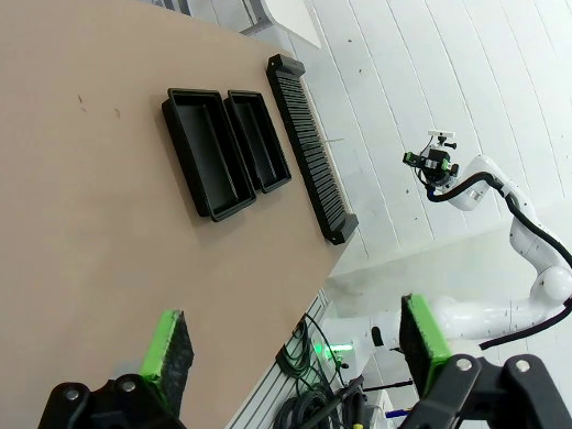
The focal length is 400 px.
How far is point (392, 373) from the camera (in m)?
2.234
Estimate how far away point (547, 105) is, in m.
1.752
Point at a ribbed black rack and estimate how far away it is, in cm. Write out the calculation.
Location: (337, 223)
Edges: (279, 55), (344, 241)
Size in the image = sqrt((344 - 279)**2 + (241 - 55)**2) = 197 px
Actual size ~ 47.2 cm
Depth = focal length * actual size / size in the image = 400 * 47.2 / 197 = 95.8 cm
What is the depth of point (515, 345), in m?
2.013
